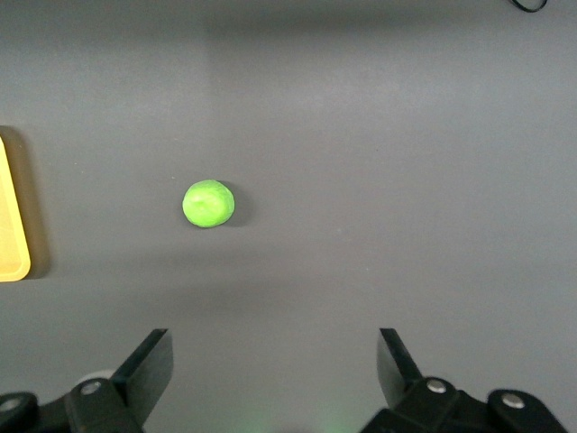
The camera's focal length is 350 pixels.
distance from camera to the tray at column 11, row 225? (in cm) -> around 59.5 cm
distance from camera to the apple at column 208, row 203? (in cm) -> around 52.1 cm
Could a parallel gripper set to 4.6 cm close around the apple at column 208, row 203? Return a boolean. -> false
